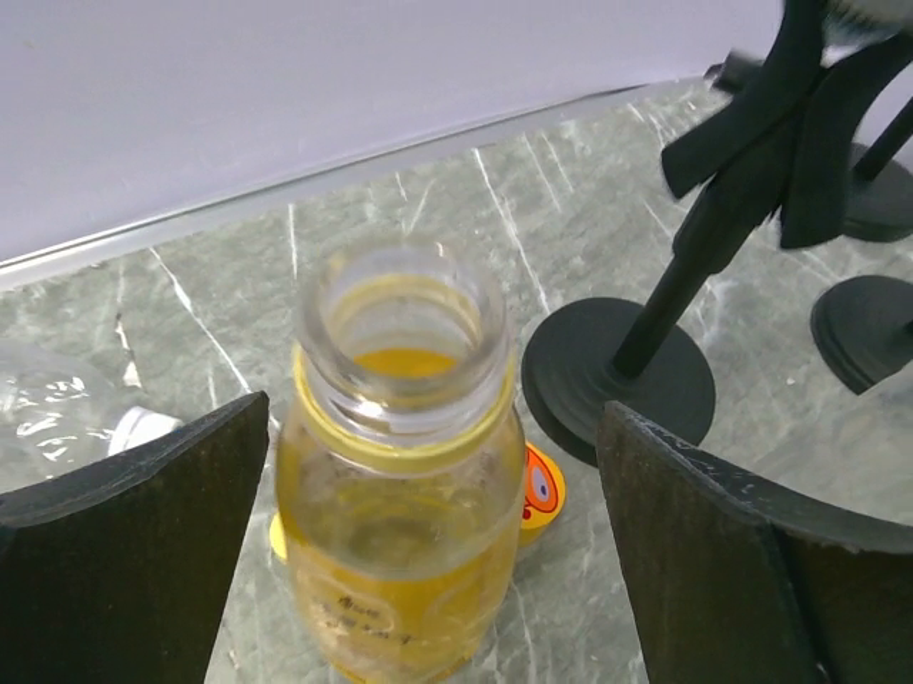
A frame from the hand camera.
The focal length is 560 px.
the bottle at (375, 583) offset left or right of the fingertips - left 7 millimetres
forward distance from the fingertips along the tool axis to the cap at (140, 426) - 48 millimetres
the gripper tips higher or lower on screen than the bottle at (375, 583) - higher
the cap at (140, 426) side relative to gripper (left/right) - left
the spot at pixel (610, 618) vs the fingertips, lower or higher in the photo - lower
